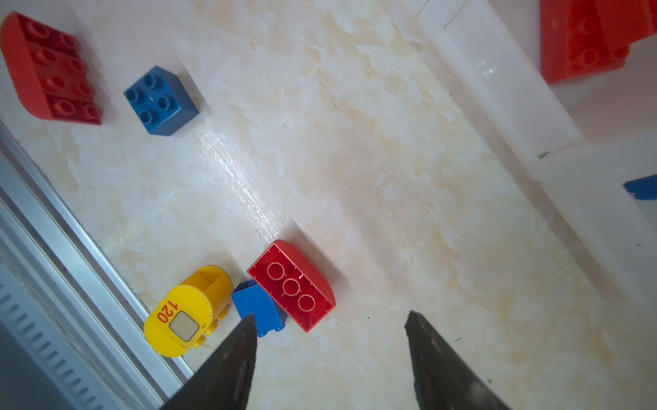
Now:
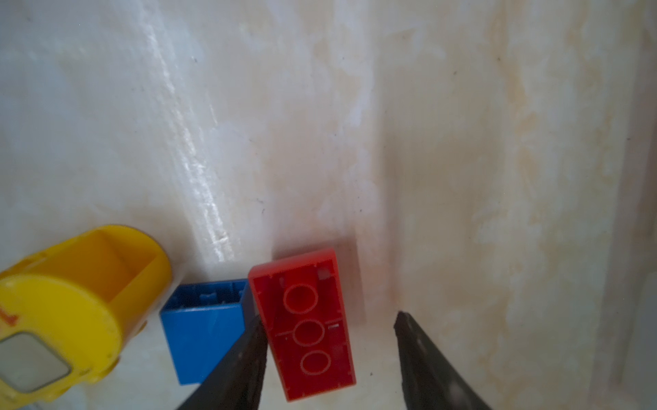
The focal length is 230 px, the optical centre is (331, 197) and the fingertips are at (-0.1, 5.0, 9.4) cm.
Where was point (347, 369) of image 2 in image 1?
[325, 299]
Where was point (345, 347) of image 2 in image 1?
[318, 290]
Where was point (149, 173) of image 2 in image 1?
[208, 236]
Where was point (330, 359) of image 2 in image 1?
[313, 298]
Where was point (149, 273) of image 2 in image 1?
[219, 282]
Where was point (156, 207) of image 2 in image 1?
[215, 252]
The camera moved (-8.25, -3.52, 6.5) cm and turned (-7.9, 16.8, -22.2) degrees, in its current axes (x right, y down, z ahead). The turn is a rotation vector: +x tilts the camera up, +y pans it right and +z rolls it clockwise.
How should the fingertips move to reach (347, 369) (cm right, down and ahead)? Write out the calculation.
Match in image 1: (325, 299)
Lens distortion: small
With the camera's turn undone = (325, 299) rotated by (7.9, -16.8, 22.2) degrees = (225, 247)
Parallax in x = 225 - 347 = -122 px
Pixels from centre = 225 - 331 = -106 px
Depth = (focal length * move right - pixels from centre * move ahead) / parallax = (230 * (-8.25) - (-106) * 6.5) / (-122) = (-1897.5 - (-689)) / (-122) = -1208.5 / (-122) = 9.9 cm
Right of the camera ~ 0.7 cm
Down from the camera ~ 7.0 cm
Offset = (right, down, depth) - fingertips = (0.7, 7.0, 9.9) - (-0.1, 5.0, 9.4) = (0.8, 2.0, 0.5) cm
Between the fingers? no
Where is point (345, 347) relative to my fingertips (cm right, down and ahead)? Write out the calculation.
Match in image 1: (318, 290)
Lens distortion: small
With the camera's turn undone = (318, 290) rotated by (7.9, -16.8, 22.2) degrees = (220, 236)
Parallax in x = 220 - 345 = -125 px
Pixels from centre = 220 - 331 = -111 px
Depth = (focal length * move right - pixels from centre * move ahead) / parallax = (230 * (-8.25) - (-111) * 6.5) / (-125) = (-1897.5 - (-721.5)) / (-125) = -1176 / (-125) = 9.4 cm
Right of the camera ~ 0.6 cm
Down from the camera ~ 5.8 cm
Offset = (right, down, depth) - fingertips = (0.6, 5.8, 9.4) - (-0.1, 5.0, 9.4) = (0.7, 0.8, 0.0) cm
Between the fingers? yes
